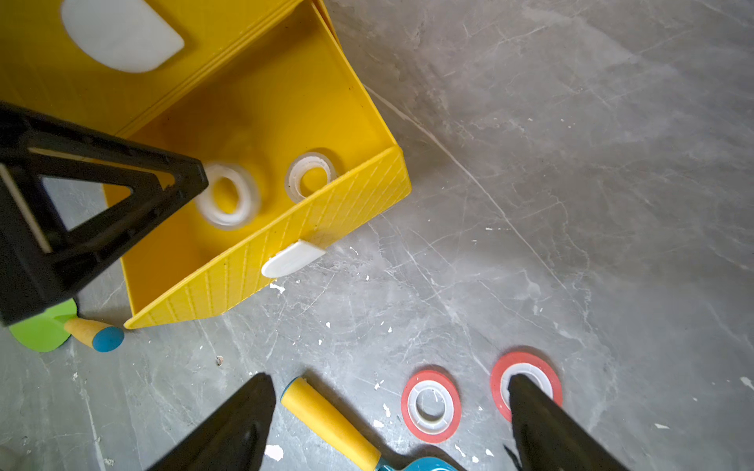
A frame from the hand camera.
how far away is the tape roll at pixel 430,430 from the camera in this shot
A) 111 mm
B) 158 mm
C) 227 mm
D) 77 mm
C
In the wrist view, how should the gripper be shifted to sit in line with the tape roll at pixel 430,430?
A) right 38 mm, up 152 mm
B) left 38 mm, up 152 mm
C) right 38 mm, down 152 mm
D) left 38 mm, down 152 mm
C
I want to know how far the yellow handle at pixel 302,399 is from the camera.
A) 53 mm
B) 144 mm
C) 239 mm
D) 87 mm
C
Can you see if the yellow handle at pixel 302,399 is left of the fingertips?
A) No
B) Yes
B
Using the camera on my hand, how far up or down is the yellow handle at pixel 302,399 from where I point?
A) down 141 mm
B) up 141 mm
A
